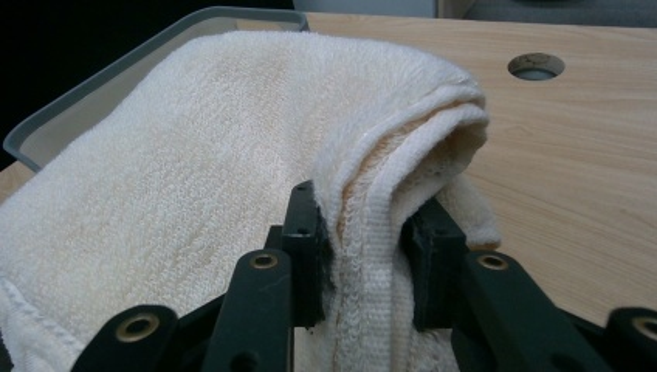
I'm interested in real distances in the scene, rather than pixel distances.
distance between the spot at pixel column 180, row 101 and the spot at pixel column 557, row 290: 226 mm
the spot at pixel column 157, row 143 z-depth: 122 mm
foreground pick, the spot at pixel column 180, row 101 vs the spot at pixel column 580, row 45: the spot at pixel column 180, row 101
depth to the spot at pixel column 276, row 211: 98 mm
